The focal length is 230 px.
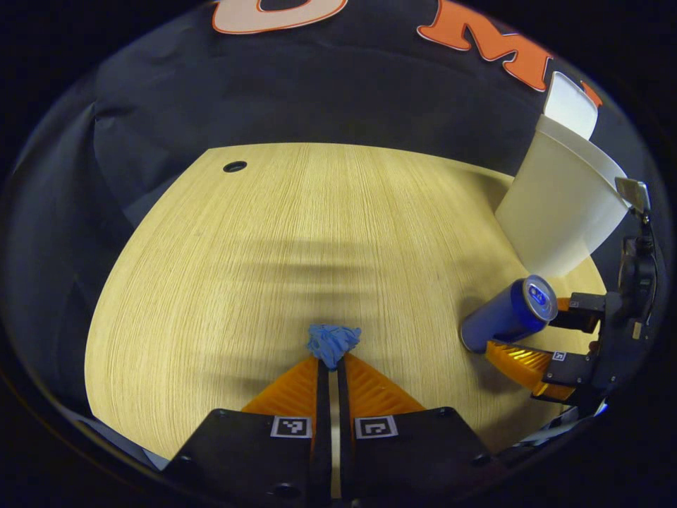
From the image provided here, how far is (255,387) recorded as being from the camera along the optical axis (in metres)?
0.136

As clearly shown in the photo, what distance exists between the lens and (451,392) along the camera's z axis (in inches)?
5.71

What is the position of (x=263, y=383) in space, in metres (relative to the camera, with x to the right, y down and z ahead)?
(-0.058, 0.114, 0.141)

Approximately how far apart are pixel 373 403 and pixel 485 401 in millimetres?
166

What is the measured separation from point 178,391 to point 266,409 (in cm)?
12.5

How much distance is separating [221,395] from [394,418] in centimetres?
13.7

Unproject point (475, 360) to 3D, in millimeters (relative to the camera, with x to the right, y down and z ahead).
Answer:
(130, 113, 161)

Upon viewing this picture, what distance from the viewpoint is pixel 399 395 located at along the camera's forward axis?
0.261ft

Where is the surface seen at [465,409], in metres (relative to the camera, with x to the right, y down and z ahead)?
(0.116, 0.157, 0.131)

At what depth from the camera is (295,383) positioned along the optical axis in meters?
0.090

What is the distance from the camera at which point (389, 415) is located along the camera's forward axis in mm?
60

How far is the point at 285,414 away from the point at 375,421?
0.115ft

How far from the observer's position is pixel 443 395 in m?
0.142

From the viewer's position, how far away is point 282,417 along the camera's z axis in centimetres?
5.8

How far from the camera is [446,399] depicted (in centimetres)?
14.0

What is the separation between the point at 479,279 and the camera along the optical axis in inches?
8.69
